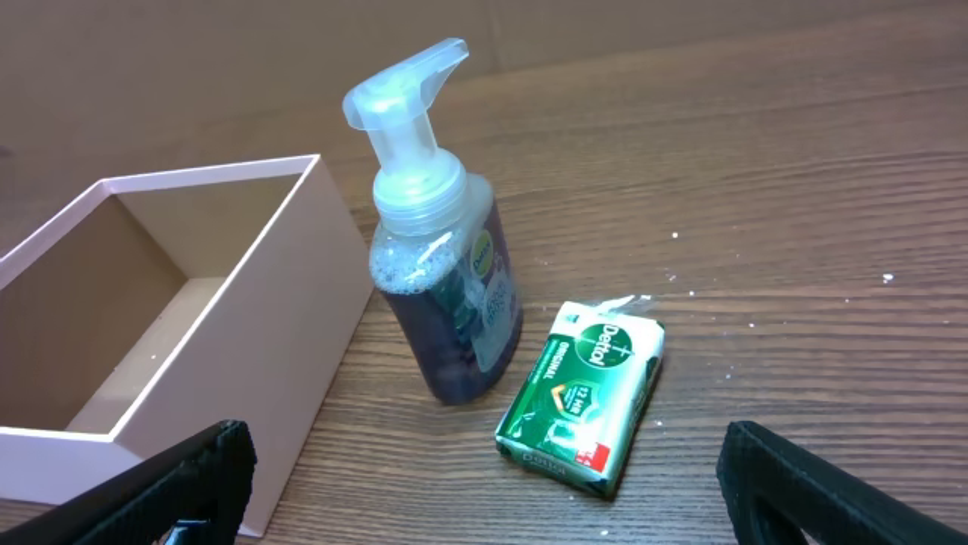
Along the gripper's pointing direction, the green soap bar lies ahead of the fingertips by 110 mm.
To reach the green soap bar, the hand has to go right.
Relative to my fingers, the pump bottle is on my left.
